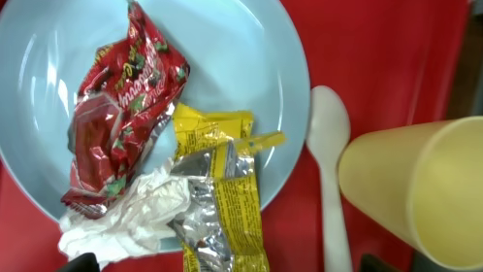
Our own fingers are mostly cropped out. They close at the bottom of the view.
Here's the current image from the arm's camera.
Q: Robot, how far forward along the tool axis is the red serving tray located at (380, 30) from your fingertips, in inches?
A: 6.8
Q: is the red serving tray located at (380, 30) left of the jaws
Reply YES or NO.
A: NO.
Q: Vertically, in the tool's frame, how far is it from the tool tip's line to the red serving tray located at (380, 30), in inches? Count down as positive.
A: -2.2
